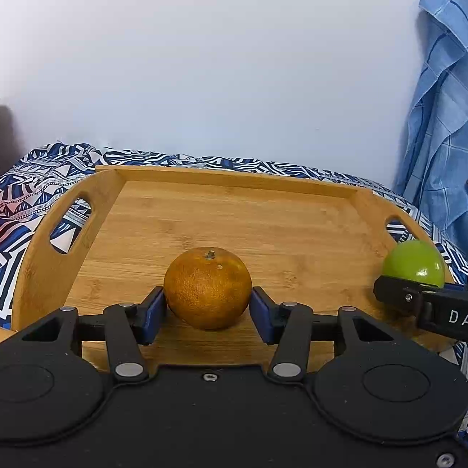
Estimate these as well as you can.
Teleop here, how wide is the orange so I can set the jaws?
4.8cm

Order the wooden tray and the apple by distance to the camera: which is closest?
The apple

